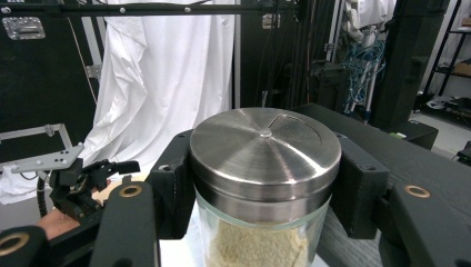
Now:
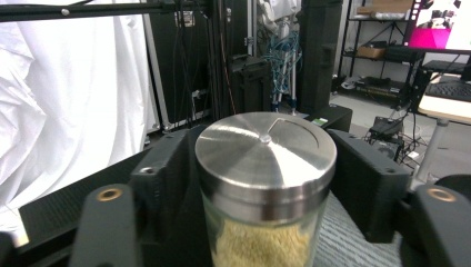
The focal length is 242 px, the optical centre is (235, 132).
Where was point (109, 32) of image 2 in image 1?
[206, 29]
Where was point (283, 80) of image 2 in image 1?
[360, 90]
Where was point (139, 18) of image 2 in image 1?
[232, 18]
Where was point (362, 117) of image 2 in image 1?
[449, 142]
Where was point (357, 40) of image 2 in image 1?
[456, 55]
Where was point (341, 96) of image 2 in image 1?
[424, 115]
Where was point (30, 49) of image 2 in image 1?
[146, 38]
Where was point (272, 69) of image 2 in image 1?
[350, 77]
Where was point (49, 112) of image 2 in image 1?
[149, 92]
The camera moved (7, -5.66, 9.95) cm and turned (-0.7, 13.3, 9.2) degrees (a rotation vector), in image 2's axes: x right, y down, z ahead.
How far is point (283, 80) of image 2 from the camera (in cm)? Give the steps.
Same point in image 1: (360, 90)
Lens distortion: small
Corrected for the turn = (360, 90) rotated by (0.7, -13.3, -9.2) degrees = (288, 77)
Disparity in x = 288 - 283 = 5 px, too small to triangulate
Depth ~ 217.4 cm
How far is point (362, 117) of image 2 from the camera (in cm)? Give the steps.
Same point in image 1: (449, 142)
Lens distortion: small
Corrected for the turn = (449, 142) rotated by (0.7, -13.3, -9.2) degrees = (364, 113)
Disparity in y = 113 - 117 = -4 px, too small to triangulate
Depth ~ 234.0 cm
